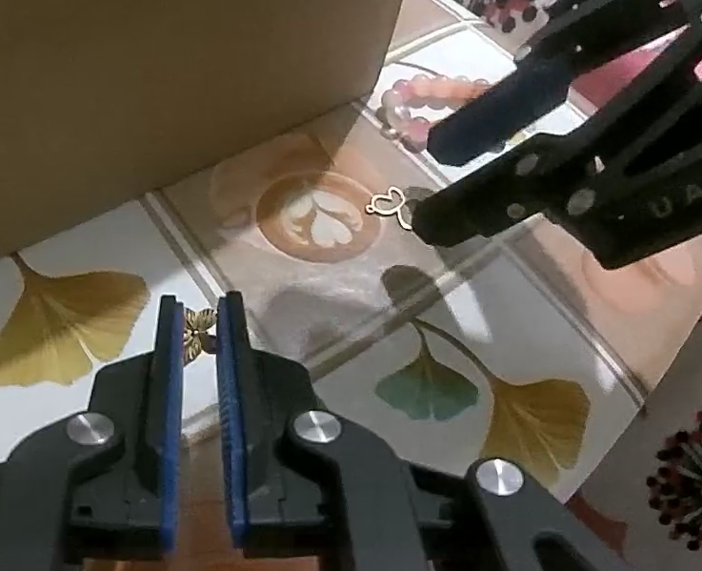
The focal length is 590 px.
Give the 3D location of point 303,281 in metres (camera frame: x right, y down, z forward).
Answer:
(-0.014, -0.001, 0.176)

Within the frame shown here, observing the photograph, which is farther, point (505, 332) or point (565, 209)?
point (505, 332)

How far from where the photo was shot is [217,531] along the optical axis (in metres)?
0.129

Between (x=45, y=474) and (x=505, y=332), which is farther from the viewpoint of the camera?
(x=505, y=332)

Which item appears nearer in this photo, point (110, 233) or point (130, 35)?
point (130, 35)

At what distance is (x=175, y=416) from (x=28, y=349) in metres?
0.077

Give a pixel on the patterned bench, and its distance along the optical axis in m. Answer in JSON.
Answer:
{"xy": [57, 336], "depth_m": 0.143}

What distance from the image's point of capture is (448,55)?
0.855 ft

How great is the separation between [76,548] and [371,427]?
0.098 meters

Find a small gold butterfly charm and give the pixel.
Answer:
(200,331)

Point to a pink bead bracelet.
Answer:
(429, 96)

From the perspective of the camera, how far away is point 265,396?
0.094 m

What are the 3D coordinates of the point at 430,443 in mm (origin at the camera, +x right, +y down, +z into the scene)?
(23, 43, 157)

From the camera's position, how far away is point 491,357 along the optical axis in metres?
0.178

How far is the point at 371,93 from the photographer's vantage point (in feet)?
0.780

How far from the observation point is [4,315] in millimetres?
140

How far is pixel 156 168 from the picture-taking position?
17.1cm

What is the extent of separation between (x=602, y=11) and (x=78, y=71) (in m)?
0.151

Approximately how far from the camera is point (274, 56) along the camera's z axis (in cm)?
17.1

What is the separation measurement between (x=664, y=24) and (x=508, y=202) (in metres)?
0.076

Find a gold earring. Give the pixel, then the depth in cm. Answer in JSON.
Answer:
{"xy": [391, 204], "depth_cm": 20.4}
